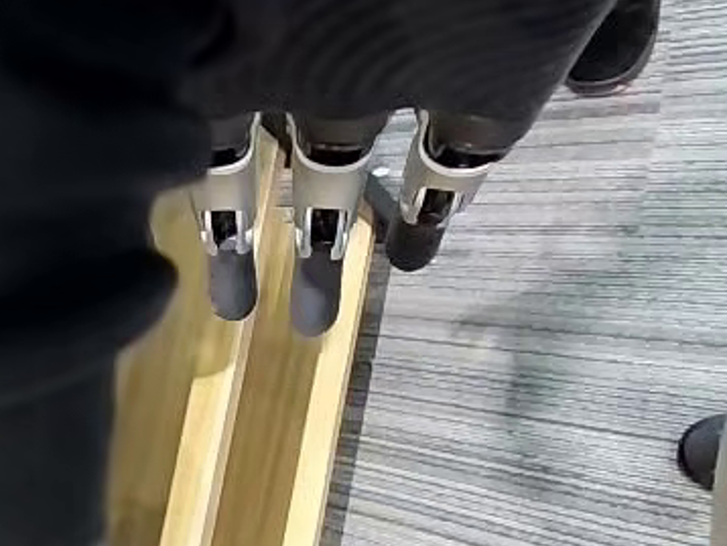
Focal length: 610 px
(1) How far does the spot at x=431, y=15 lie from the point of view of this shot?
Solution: About 2.6 in
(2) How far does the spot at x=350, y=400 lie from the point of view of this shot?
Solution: About 25.1 in
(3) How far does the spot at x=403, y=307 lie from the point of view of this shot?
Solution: About 25.3 in
